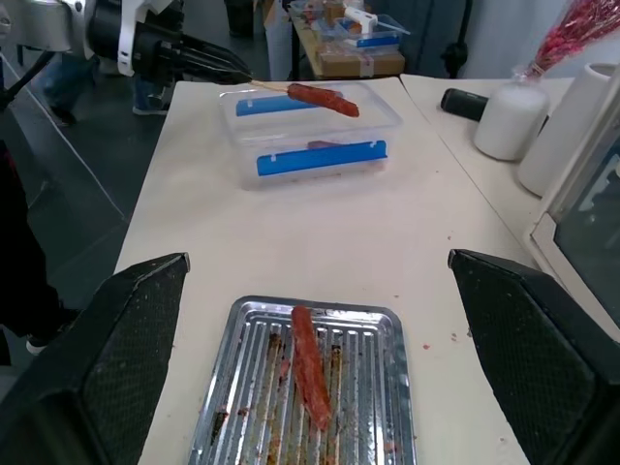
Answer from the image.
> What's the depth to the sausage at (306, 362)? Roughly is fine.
270mm
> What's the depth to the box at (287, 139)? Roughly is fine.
404mm
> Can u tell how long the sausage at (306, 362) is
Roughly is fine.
90mm
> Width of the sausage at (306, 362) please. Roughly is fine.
21mm
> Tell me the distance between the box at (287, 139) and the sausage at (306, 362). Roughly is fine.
232mm
